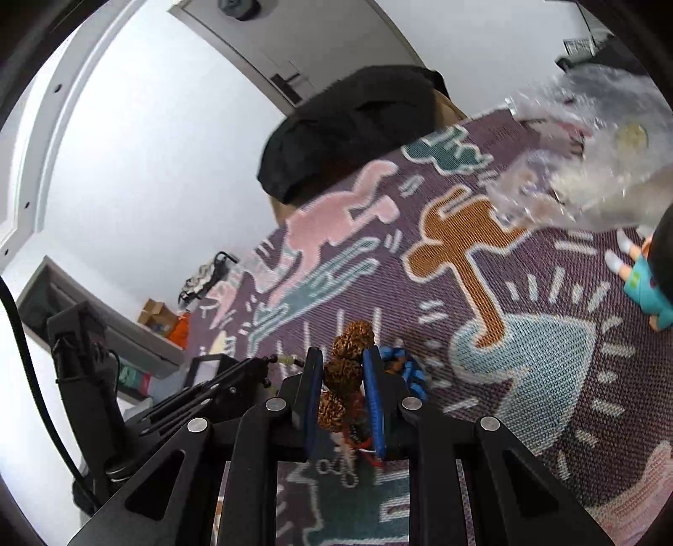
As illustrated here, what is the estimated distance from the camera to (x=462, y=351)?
175mm

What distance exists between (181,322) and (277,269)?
236.3 cm

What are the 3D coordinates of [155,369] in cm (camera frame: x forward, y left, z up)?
(253.1, 232.4, -100.6)

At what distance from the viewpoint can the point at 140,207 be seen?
1454 mm

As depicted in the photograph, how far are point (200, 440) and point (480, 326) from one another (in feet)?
0.62

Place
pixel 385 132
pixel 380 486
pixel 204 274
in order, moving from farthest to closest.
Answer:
1. pixel 204 274
2. pixel 385 132
3. pixel 380 486

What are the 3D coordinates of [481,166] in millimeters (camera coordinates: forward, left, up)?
(264, -176, 153)

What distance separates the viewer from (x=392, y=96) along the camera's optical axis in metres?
0.41

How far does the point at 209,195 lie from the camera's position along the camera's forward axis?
1.53 m

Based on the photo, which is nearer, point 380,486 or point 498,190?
point 380,486

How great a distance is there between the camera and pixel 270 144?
1.930ft

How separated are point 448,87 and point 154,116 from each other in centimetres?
180.8

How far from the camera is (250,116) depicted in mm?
1236

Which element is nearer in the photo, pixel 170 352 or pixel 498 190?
pixel 498 190

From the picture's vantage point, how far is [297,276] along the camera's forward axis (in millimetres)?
382

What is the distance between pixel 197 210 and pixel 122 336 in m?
1.80

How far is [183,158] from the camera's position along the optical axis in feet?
4.32

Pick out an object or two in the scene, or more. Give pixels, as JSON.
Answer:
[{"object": "brown seed bracelet", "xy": [345, 370]}]
